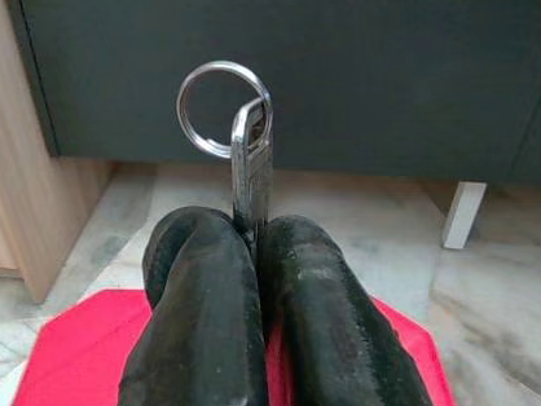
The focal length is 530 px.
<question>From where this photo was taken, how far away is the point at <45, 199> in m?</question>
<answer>0.896</answer>
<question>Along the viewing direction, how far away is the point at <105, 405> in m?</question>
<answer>0.295</answer>
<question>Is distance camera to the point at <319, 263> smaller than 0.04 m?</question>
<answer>No</answer>
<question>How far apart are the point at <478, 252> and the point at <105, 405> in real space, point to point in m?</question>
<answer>0.915</answer>
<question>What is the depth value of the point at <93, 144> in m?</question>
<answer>0.886</answer>
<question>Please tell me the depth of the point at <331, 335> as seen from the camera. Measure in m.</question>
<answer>0.062</answer>
